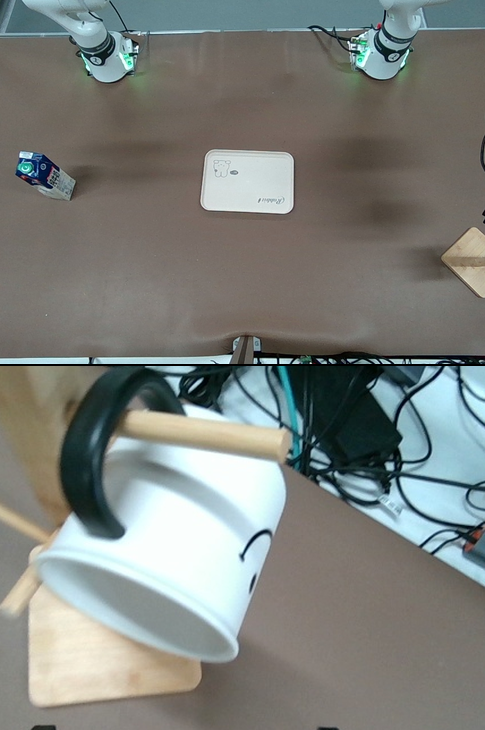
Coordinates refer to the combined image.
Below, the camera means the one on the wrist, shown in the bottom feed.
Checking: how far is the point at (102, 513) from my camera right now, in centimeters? 14.8cm
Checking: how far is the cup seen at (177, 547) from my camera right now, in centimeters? 16.2cm
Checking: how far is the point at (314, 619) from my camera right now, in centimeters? 47.0cm
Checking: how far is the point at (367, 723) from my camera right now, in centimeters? 43.6cm
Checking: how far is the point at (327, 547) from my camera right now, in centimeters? 50.9cm
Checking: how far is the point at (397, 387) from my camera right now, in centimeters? 63.6cm
